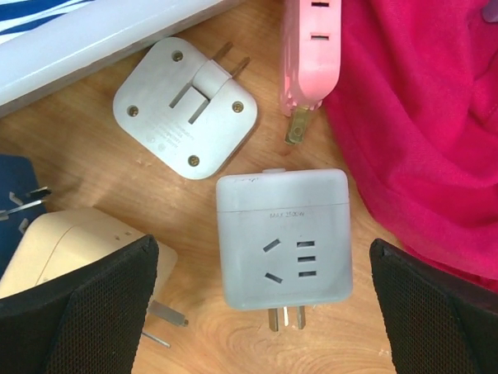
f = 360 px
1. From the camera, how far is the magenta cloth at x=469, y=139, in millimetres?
About 187 millimetres.
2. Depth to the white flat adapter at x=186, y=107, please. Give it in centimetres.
About 18.3 centimetres.
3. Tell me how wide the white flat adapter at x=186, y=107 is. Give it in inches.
About 2.6 inches.
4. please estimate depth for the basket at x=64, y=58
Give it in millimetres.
About 94 millimetres.
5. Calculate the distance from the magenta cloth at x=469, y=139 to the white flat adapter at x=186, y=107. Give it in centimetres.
About 14.9 centimetres.
